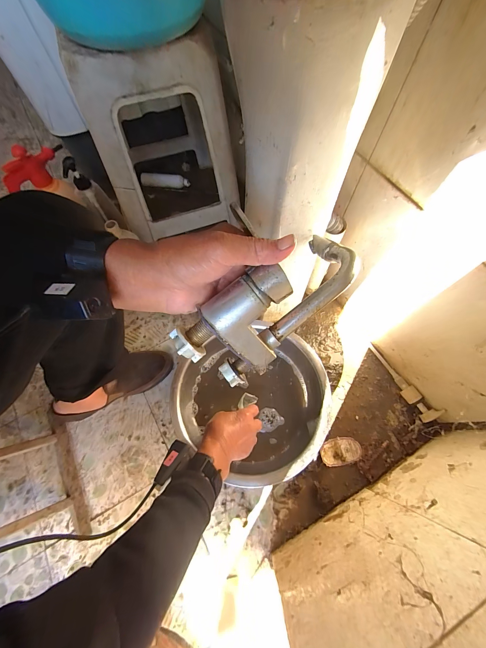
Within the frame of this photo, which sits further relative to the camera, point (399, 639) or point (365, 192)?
point (365, 192)

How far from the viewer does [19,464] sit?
23.95 inches

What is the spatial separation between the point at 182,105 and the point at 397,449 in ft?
3.694

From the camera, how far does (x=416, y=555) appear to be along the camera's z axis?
33.0cm

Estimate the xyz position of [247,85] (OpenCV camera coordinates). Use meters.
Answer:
(0.005, -0.240, 0.258)

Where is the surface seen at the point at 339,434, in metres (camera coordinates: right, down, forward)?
(0.234, 0.269, 0.623)

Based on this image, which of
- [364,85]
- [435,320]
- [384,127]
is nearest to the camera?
[364,85]

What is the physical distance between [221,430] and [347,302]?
501 millimetres

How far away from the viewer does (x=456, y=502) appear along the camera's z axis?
1.239 feet

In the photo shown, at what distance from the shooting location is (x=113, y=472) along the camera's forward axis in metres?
0.604

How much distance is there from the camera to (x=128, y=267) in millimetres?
220

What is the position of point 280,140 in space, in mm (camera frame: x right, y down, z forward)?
(42, -207, 290)

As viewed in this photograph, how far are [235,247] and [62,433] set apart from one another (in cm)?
67.1

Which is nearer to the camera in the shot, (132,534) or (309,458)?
(132,534)

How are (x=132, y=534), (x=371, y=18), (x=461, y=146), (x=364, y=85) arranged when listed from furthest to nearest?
1. (x=461, y=146)
2. (x=132, y=534)
3. (x=364, y=85)
4. (x=371, y=18)

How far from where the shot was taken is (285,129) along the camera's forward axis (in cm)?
27.9

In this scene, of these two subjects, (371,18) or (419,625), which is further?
(419,625)

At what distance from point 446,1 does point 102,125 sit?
554 mm

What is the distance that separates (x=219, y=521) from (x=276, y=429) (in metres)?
0.229

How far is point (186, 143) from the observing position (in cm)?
91.1

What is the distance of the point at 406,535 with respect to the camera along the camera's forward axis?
14.61 inches

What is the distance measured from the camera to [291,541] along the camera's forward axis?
1.738 feet

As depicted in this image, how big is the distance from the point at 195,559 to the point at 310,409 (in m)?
0.398
